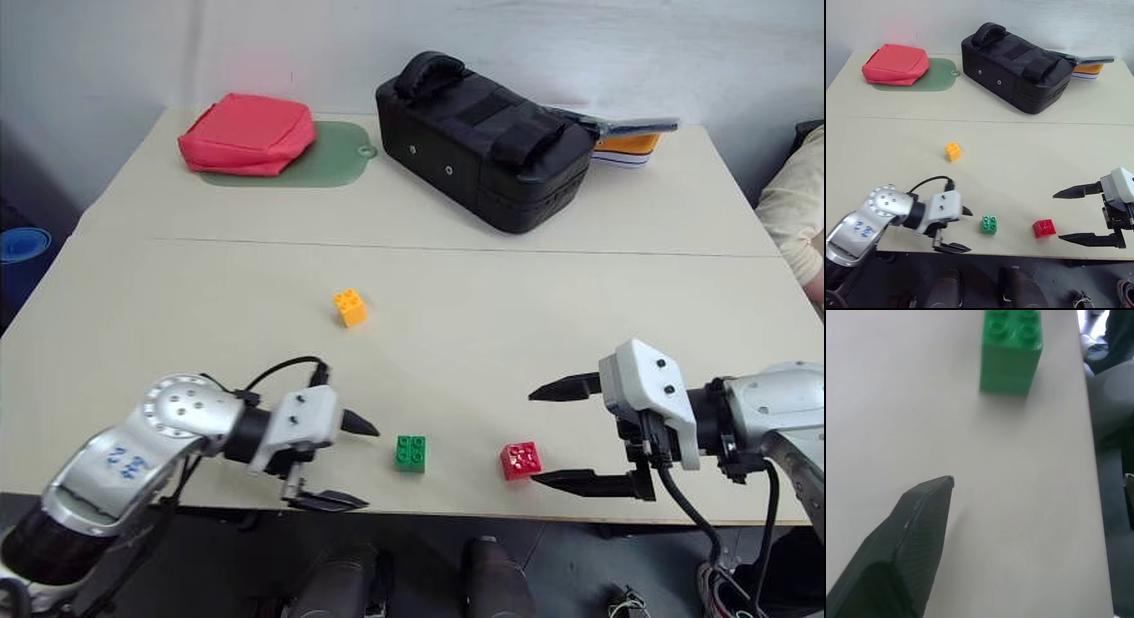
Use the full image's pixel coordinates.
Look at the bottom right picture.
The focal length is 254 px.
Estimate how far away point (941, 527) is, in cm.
8.4
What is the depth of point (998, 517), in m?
0.123
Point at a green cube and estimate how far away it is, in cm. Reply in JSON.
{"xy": [1011, 349], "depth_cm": 12.4}
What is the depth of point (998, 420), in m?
0.146
